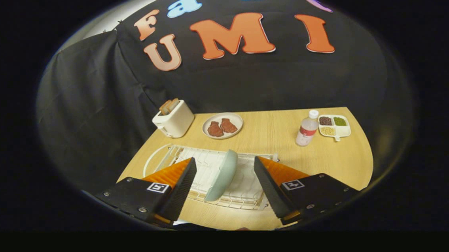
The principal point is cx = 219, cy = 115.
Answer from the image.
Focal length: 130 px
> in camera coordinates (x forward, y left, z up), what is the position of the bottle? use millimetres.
323, -272, -25
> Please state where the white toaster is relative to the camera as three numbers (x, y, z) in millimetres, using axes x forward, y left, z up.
594, 224, -44
